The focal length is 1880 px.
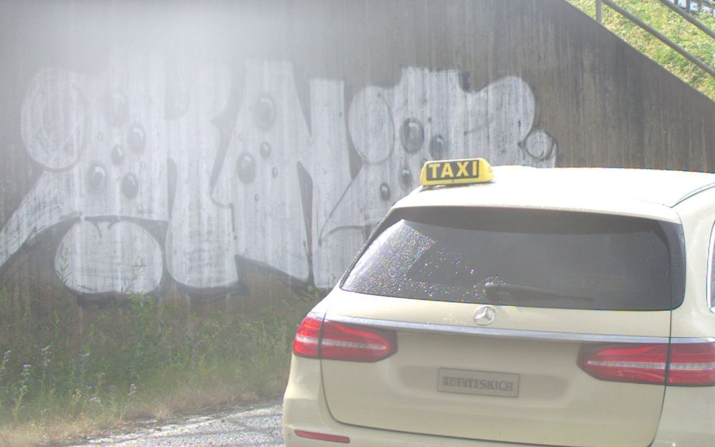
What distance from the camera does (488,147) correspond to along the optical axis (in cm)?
1696

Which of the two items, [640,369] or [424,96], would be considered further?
[424,96]

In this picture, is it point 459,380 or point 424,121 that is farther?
point 424,121

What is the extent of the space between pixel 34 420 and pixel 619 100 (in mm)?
9289

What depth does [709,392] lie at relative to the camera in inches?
244

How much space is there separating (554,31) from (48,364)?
7.43 meters

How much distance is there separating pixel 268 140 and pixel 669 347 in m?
8.92

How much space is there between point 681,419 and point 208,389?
5617mm

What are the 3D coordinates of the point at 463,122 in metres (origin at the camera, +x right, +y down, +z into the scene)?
(0.94, -0.90, 16.80)

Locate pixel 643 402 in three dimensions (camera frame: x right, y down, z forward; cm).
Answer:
(94, 58, 616)

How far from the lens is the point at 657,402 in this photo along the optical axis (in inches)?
243

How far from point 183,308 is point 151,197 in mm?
877

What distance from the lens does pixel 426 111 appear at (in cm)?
1642

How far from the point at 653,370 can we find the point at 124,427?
4.62m

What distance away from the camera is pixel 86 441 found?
980 centimetres

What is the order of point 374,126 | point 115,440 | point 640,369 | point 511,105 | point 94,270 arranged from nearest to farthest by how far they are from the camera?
point 640,369, point 115,440, point 94,270, point 374,126, point 511,105

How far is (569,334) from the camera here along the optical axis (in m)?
6.28

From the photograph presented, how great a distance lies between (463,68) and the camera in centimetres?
1681

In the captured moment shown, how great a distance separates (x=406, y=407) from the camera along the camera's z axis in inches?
256

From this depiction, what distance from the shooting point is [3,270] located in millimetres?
12475

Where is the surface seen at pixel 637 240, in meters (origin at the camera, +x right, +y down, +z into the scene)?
(0.97, 0.06, 6.50)

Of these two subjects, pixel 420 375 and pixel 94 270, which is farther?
pixel 94 270

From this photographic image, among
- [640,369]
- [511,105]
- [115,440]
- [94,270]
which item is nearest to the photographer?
[640,369]
